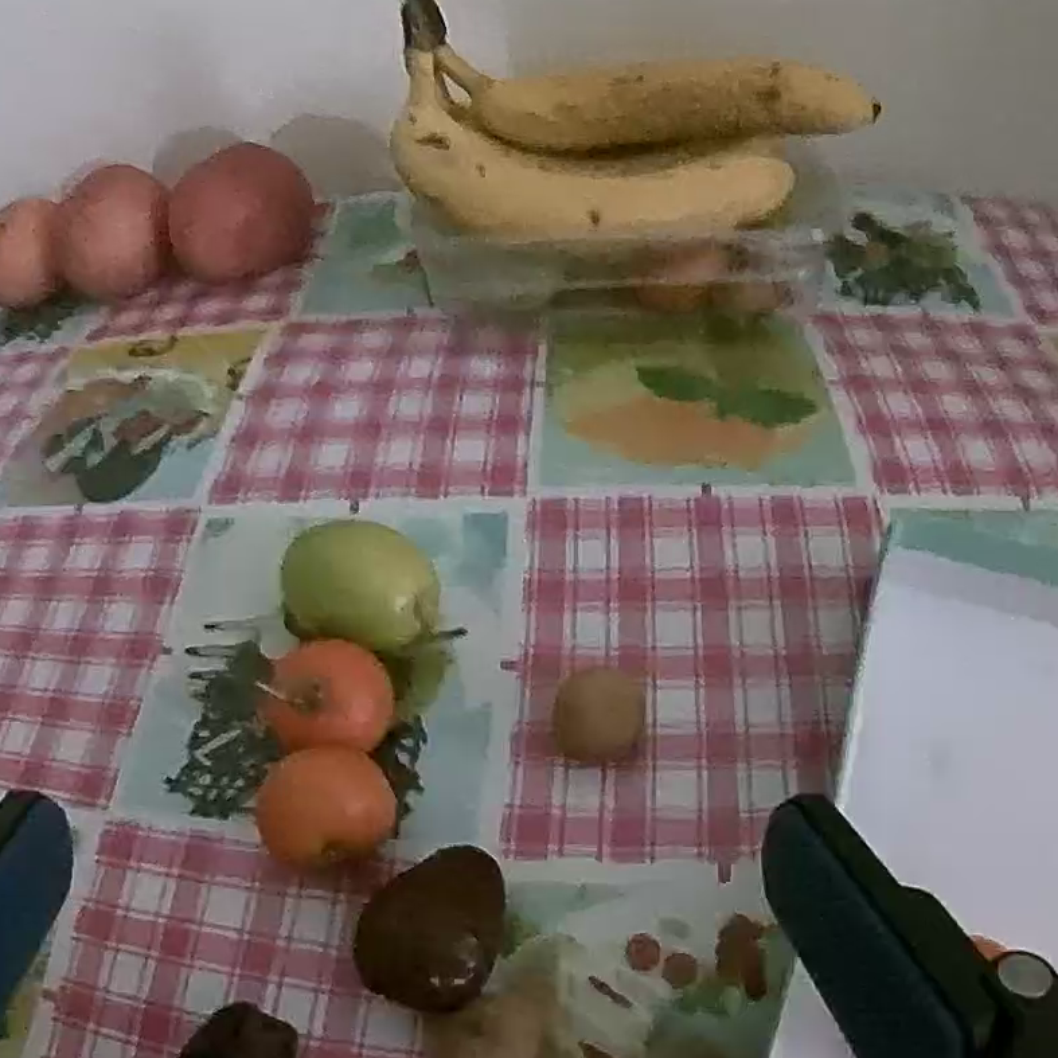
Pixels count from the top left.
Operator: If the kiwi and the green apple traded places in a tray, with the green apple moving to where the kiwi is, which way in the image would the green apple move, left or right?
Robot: Right.
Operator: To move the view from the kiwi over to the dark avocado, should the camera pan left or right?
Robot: Left.
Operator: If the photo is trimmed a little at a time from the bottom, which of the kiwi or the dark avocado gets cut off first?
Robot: The dark avocado.
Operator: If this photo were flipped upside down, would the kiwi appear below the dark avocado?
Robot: Yes.
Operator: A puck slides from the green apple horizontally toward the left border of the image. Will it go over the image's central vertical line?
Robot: No.
